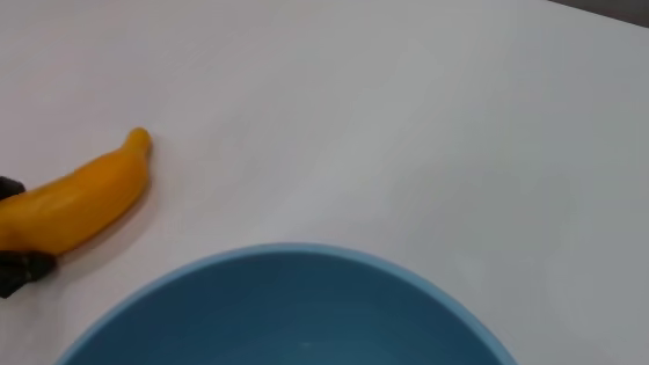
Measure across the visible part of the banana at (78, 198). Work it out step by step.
True span ≈ 3.7 cm
Opposite edges: (66, 176), (98, 235)
Span in pixels = √((98 - 66)² + (235 - 176)²) = 67 px
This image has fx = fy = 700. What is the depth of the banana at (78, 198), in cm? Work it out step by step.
Distance = focal length × true span / span in pixels = 700 × 3.7 / 67 = 38.7 cm
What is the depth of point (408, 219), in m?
0.391
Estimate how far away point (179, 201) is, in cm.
42.1
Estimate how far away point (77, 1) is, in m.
0.615
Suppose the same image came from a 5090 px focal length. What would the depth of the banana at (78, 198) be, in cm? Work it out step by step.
Distance = focal length × true span / span in pixels = 5090 × 3.7 / 67 = 281.1 cm
